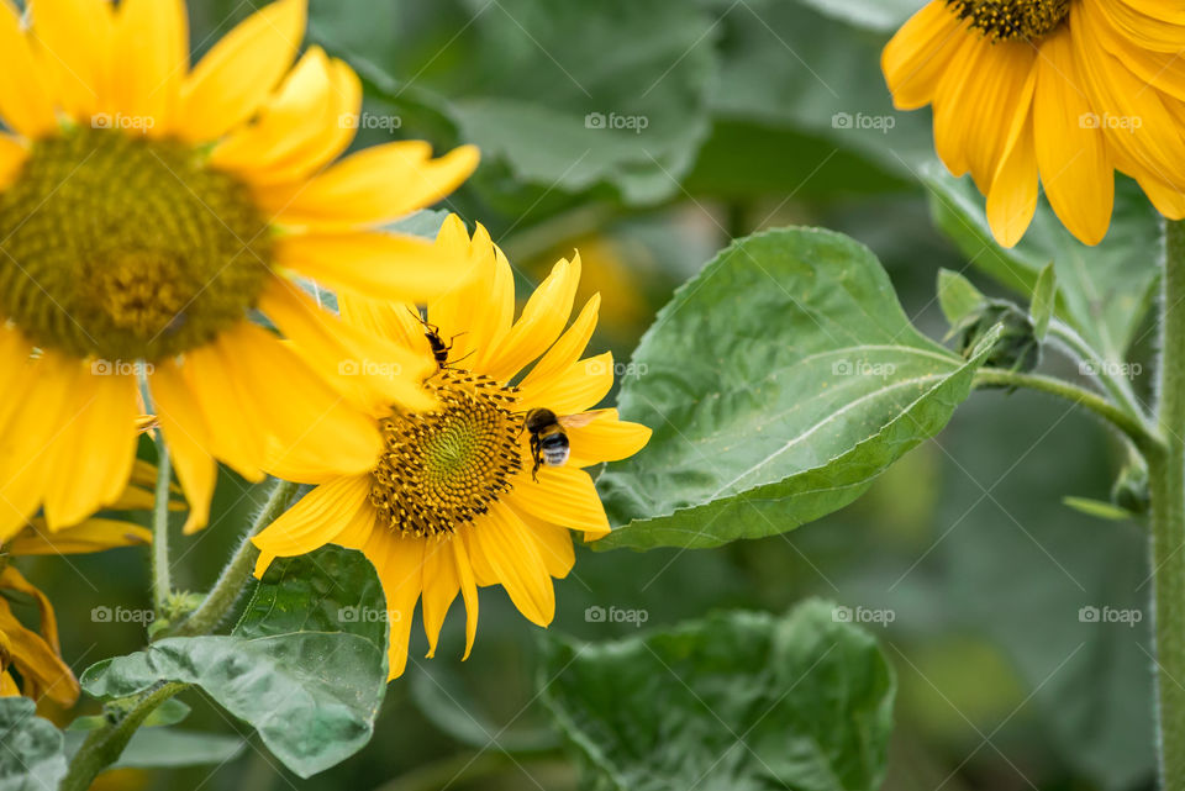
width of the yellow sunflower petal @ (372, 188) in scene (millimeters): 14
the sunflower center disc @ (448, 457) width, estimated (millimeters): 41
the thin green stalk @ (1074, 397)_width (millimeters): 4
the green leaf @ (775, 395) grip opening (millimeters): 66
